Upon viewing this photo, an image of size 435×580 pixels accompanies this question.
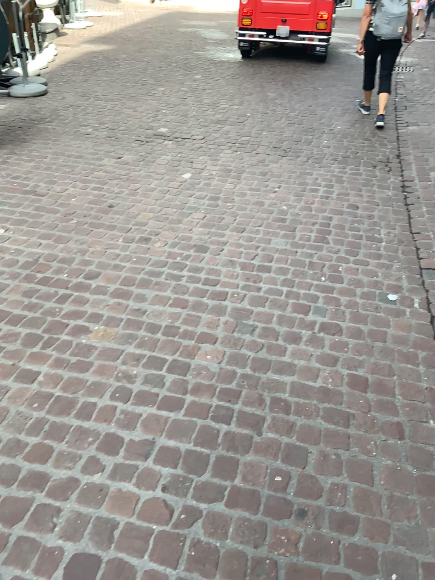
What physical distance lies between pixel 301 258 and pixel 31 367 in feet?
5.17

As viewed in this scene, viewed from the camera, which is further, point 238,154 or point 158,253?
point 238,154

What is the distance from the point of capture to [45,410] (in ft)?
6.08

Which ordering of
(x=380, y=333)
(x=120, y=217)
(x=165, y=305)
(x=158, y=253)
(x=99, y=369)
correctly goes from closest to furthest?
(x=99, y=369)
(x=380, y=333)
(x=165, y=305)
(x=158, y=253)
(x=120, y=217)

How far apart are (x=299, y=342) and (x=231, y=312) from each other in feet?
1.24

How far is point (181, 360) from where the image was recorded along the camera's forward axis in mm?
2096

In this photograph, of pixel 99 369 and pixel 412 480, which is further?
pixel 99 369

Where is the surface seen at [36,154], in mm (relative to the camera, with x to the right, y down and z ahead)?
(-1616, -1162, 4305)

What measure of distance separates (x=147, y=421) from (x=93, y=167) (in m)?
2.78

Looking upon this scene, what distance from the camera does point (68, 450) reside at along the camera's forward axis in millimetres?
1695

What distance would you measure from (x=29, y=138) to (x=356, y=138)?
3.18 m

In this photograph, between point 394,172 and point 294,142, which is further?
point 294,142

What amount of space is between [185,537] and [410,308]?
1568 mm

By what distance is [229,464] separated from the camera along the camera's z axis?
5.41 ft

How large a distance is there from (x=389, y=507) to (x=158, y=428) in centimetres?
82

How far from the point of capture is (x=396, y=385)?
6.44 feet

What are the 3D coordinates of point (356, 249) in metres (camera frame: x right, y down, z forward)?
(0.84, -0.21, 2.90)

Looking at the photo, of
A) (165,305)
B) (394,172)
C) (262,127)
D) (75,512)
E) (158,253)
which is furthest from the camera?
(262,127)

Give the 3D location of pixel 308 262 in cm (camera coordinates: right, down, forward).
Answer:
(53, -12, 277)

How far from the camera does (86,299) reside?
2477 mm

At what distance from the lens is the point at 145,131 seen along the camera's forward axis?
4.84m

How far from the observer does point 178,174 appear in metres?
3.91

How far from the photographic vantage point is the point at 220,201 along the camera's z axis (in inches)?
137
